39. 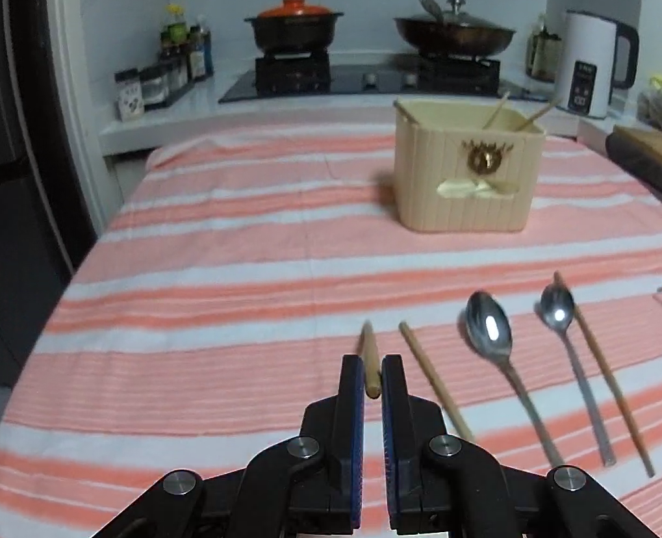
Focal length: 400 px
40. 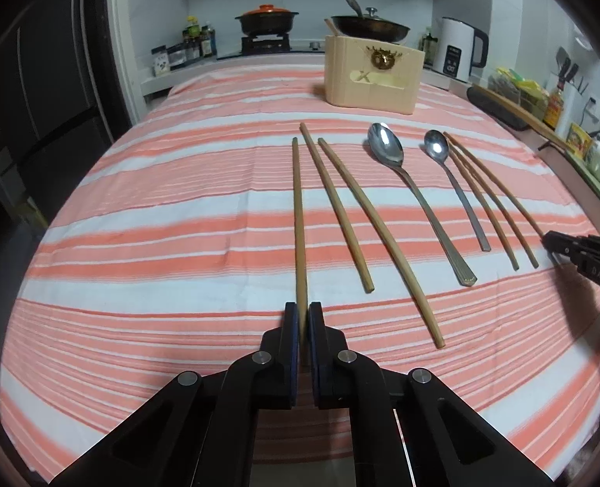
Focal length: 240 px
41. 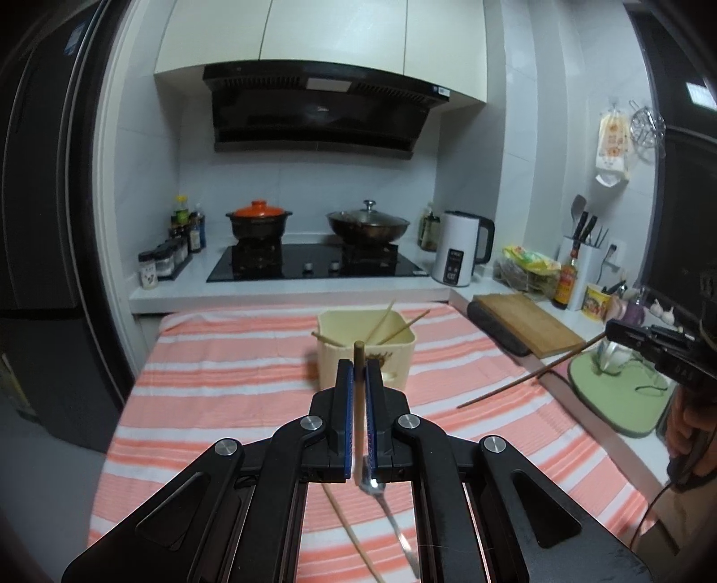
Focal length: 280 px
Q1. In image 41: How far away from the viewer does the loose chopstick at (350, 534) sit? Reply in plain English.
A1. 24.9 cm.

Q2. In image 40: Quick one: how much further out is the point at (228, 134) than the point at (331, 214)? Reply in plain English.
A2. Around 9.6 cm deeper.

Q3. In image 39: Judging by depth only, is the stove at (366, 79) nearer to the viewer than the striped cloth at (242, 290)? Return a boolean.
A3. False

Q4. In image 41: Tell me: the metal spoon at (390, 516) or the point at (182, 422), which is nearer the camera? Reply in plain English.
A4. The closer one is the metal spoon at (390, 516).

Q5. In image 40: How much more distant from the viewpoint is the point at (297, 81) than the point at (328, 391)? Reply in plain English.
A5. Around 39.8 cm deeper.

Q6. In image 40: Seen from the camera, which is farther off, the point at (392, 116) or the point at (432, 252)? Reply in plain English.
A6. The point at (392, 116) is the more distant one.

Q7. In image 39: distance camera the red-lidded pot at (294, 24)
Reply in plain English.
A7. The red-lidded pot at (294, 24) sits about 81.0 cm away.

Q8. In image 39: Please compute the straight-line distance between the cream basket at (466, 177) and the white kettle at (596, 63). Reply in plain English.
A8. Looks like 59.2 cm.

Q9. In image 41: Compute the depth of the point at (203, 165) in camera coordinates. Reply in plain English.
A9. About 101.2 cm from the camera.

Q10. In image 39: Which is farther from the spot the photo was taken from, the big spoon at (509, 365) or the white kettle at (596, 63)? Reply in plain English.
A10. The white kettle sits farther back.

